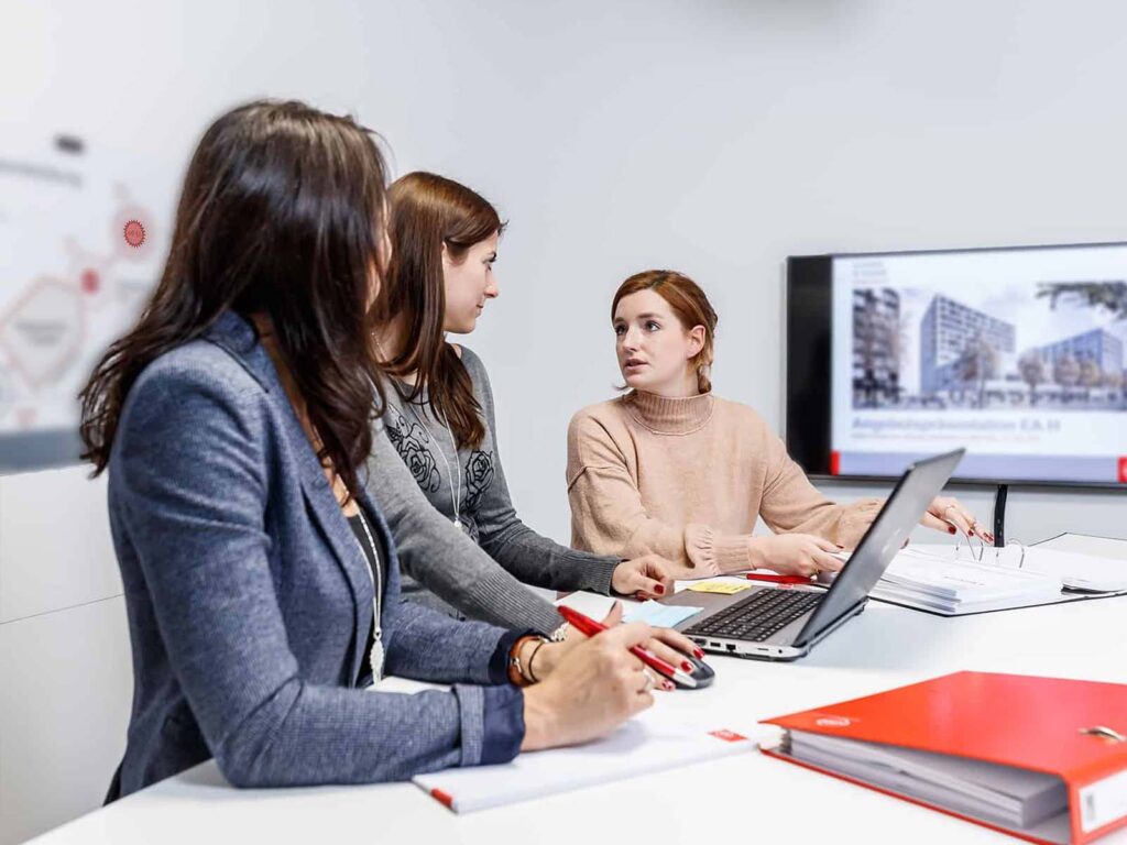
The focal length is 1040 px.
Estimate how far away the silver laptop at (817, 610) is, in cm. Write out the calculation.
Opposite edges: (684, 605), (964, 450)
Actual size ≈ 39.8 cm
Size in the image = √((964 − 684)² + (605 − 450)²) = 320 px
Distance from the camera = focal length × actual size / size in the image = 1040 × 39.8 / 320 = 129.3 cm
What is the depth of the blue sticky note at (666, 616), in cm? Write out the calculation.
Opposite edges: (620, 602), (699, 613)
Actual size ≈ 10.8 cm
Size in the image = √((699 − 620)² + (613 − 602)²) = 80 px
Distance from the camera = focal length × actual size / size in the image = 1040 × 10.8 / 80 = 140.4 cm
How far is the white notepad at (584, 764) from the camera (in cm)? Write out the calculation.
Opposite edges: (435, 799), (754, 728)
Actual size ≈ 28.0 cm
Size in the image = √((754 − 435)² + (799 − 728)²) = 327 px
Distance from the camera = focal length × actual size / size in the image = 1040 × 28.0 / 327 = 89.1 cm
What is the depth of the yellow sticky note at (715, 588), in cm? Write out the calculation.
Opposite edges: (688, 586), (752, 586)
Actual size ≈ 10.1 cm
Size in the image = 752 − 688 = 64 px
Distance from the camera = focal length × actual size / size in the image = 1040 × 10.1 / 64 = 164.1 cm
